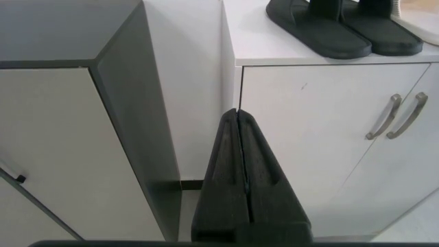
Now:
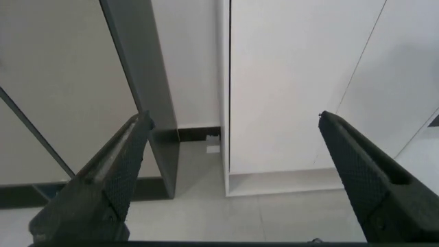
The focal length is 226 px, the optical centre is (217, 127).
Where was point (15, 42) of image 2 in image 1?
[53, 176]
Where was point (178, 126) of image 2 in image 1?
[181, 177]
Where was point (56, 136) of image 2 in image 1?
[77, 220]
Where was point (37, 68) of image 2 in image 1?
[68, 188]
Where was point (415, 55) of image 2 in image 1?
[386, 178]
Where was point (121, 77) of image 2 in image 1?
[138, 193]
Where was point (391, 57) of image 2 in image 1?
[366, 180]
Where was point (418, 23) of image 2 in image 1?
[387, 163]
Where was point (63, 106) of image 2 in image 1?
[86, 206]
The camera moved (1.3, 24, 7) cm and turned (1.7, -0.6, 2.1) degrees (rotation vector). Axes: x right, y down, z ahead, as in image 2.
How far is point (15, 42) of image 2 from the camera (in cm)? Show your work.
Match in image 1: (53, 176)
Lens distortion: small
Corrected for the turn = (53, 176) rotated by (-1.7, 0.6, -2.1) degrees = (57, 189)
Disparity in y = 189 − 42 = 147 px
Pixels from centre = 189 − 127 = 62 px
Depth = (focal length × move down − pixels from centre × move ahead) ÷ disparity = (226 × 24 − 62 × 7) ÷ 147 = (5424 − 434) ÷ 147 = 4990 ÷ 147 = 33.9 cm
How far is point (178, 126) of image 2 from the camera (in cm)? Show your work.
Match in image 1: (181, 177)
Lens distortion: small
Corrected for the turn = (181, 177) rotated by (-1.7, 0.6, -2.1) degrees = (185, 185)
Disparity in y = 185 − 126 = 59 px
Pixels from centre = 185 − 127 = 58 px
Depth = (focal length × move down − pixels from centre × move ahead) ÷ disparity = (226 × 24 − 58 × 7) ÷ 59 = (5424 − 406) ÷ 59 = 5018 ÷ 59 = 85.1 cm
